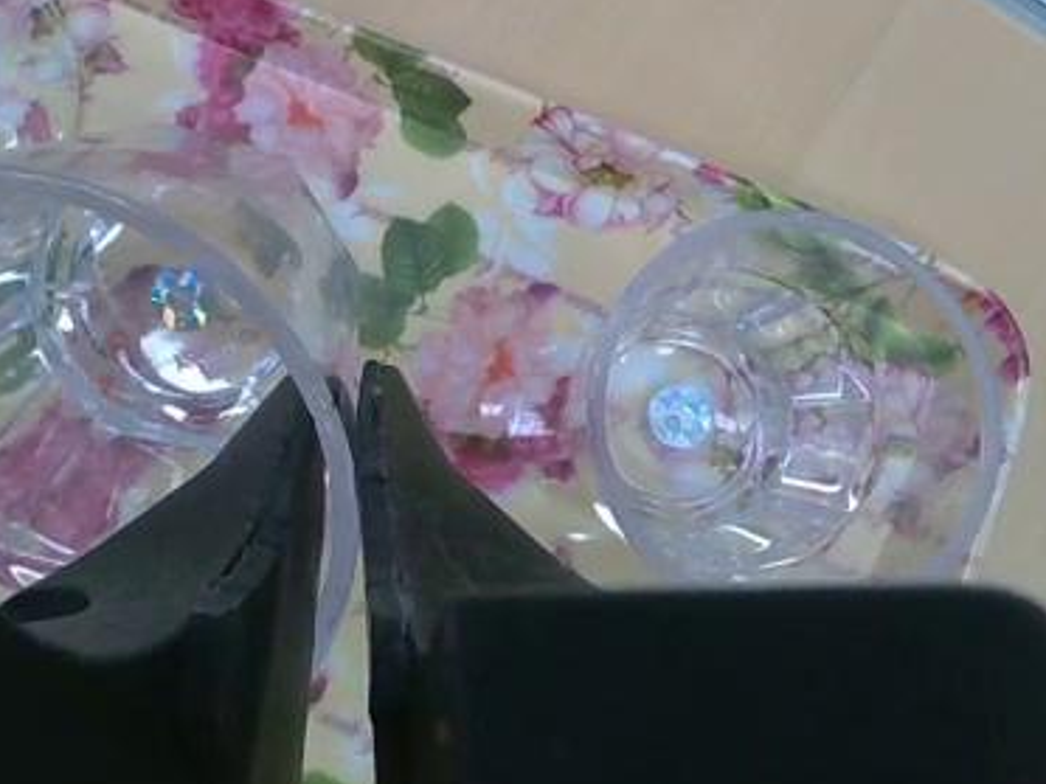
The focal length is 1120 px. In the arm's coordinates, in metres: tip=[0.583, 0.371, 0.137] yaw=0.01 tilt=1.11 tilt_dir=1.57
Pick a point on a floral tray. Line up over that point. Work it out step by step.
Floral tray: pixel (499, 212)
Spot straight below the gripper: (355, 439)
Error right in the picture ≈ 0.031 m
Error up in the picture ≈ 0.049 m
Picture right, in the arm's axes = (cos(yaw), sin(yaw)) = (cos(0.01), sin(0.01)) = (1.000, 0.010)
Picture up, in the arm's axes = (-sin(yaw), cos(yaw)) = (-0.010, 1.000)
Move = error right × picture right + error up × picture up = 0.031 × (1.000, 0.010) + 0.049 × (-0.010, 1.000) = (0.031, 0.049) m
Goal = tip + move = (0.583, 0.371) + (0.031, 0.049) = (0.614, 0.420) m
Length of the move = √(0.031² + 0.049²) = 0.058 m
Lined up before the move (within 0.02 m)? 0.058 ≥ 0.02, so no
